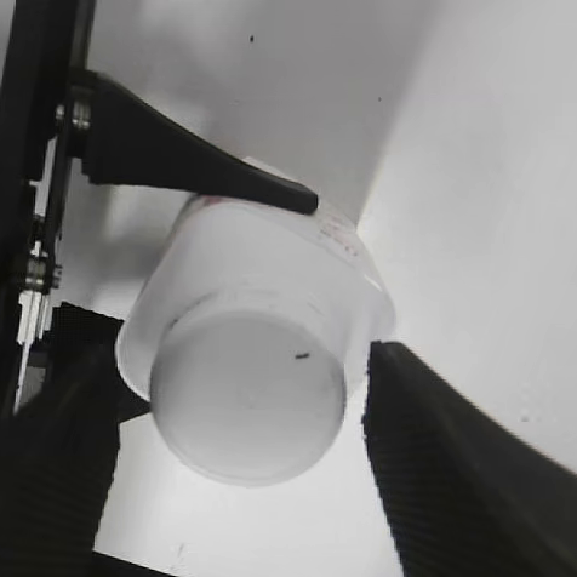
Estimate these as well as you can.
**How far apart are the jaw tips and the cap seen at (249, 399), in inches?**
I'd put it at 0.4 inches.

